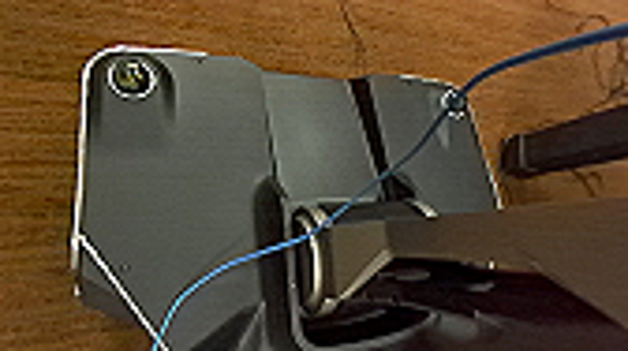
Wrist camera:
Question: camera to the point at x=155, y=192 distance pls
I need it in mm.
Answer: 408 mm

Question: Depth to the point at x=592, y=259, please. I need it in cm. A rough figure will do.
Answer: 16 cm

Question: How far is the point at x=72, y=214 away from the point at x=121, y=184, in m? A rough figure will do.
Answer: 0.09 m

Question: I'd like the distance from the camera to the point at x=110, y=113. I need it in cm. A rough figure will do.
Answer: 41 cm

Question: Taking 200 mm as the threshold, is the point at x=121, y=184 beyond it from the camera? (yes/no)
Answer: yes

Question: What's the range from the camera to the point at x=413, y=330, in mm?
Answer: 464 mm

